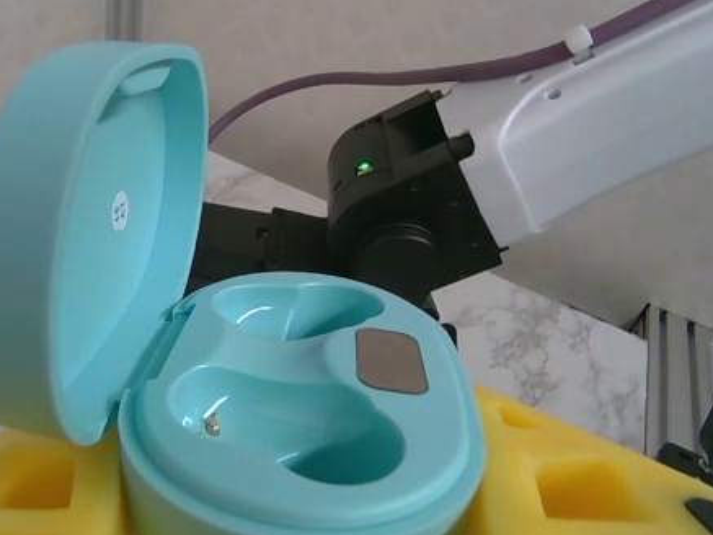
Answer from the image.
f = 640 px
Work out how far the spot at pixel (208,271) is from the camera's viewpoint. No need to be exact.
29 centimetres
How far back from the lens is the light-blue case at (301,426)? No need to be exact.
8 centimetres
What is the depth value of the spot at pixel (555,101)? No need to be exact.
24 centimetres
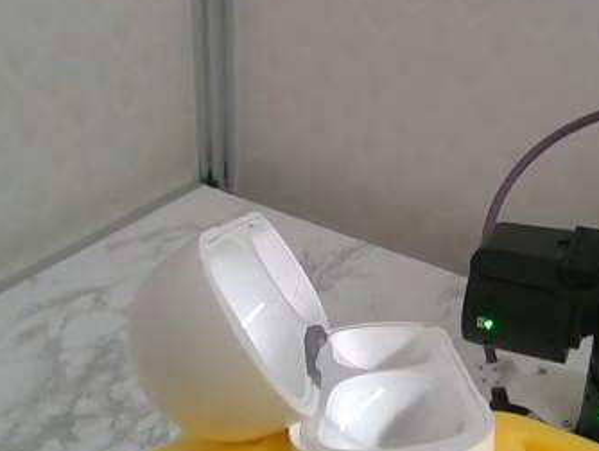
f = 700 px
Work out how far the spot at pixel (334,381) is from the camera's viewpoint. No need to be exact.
8 centimetres
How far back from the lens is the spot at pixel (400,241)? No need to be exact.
84 centimetres
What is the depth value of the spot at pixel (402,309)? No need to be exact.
67 centimetres
